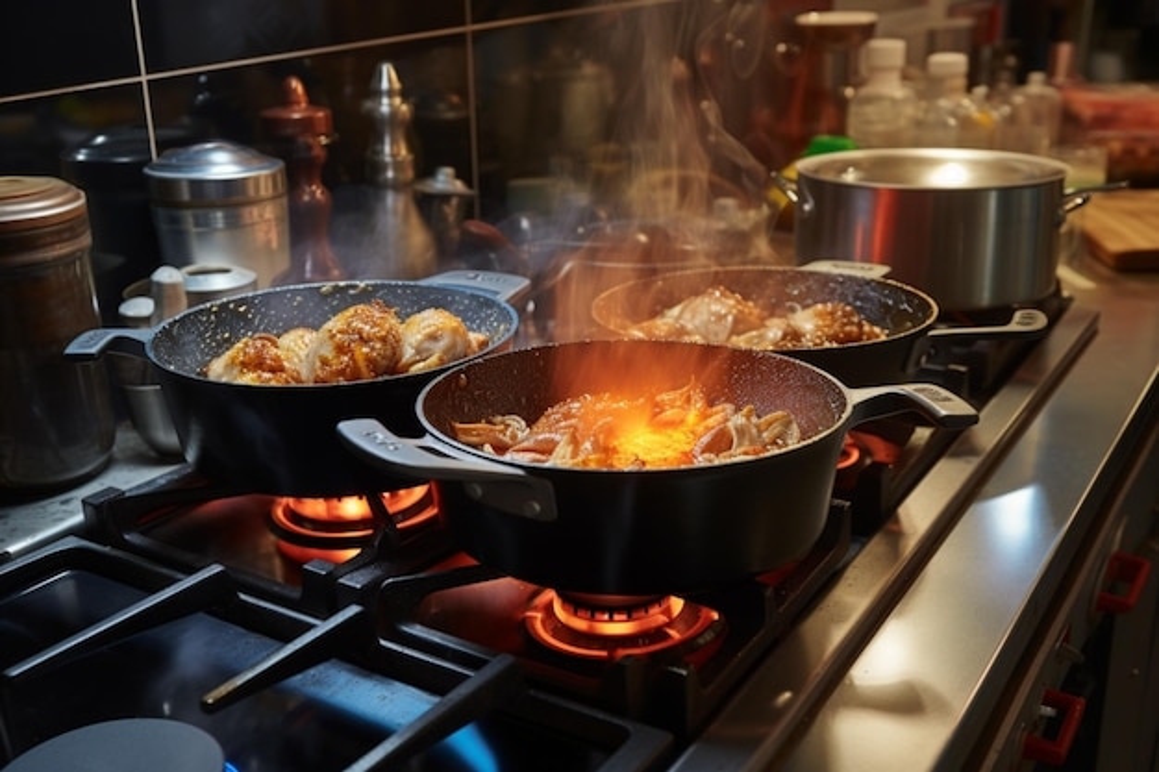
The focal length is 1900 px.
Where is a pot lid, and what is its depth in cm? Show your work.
Location: (932, 169)
Endpoints: (797, 167), (1065, 171)
Span in pixels = sqrt((1065 - 797)**2 + (171 - 167)**2) = 268 px
True span ~ 26.7 cm
Distance = focal length * true span / span in pixels = 1900 * 26.7 / 268 = 189.3 cm
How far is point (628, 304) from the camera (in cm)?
161.3
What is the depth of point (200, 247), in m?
1.528
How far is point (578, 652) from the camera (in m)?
1.211
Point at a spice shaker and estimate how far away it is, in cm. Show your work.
Location: (393, 187)
Endpoints: (382, 62), (402, 278)
Span in pixels = sqrt((402 - 382)**2 + (278 - 62)**2) = 217 px
True span ~ 19.8 cm
Distance = focal length * true span / span in pixels = 1900 * 19.8 / 217 = 173.4 cm
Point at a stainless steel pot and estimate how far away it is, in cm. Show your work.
Location: (937, 219)
Endpoints: (778, 186), (1056, 234)
Span in pixels = sqrt((1056 - 778)**2 + (234 - 186)**2) = 282 px
True span ~ 25.5 cm
Distance = focal length * true span / span in pixels = 1900 * 25.5 / 282 = 171.8 cm
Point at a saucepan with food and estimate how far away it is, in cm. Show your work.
Location: (639, 458)
Endpoints: (356, 452), (972, 419)
Span in pixels = sqrt((972 - 356)**2 + (452 - 419)**2) = 617 px
True span ~ 38.7 cm
Distance = focal length * true span / span in pixels = 1900 * 38.7 / 617 = 119.2 cm
